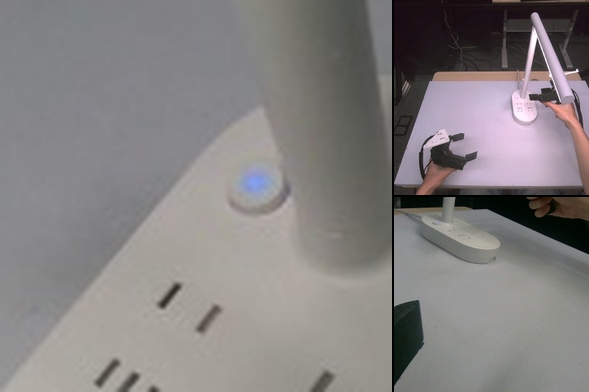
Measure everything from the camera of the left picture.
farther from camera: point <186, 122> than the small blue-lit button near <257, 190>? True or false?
true
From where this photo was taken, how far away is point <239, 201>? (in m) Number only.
0.207
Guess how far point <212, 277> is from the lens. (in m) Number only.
0.198
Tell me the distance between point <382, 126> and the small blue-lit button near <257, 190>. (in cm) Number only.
5.1
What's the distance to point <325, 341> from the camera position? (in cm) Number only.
18.1
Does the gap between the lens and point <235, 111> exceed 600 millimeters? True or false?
false
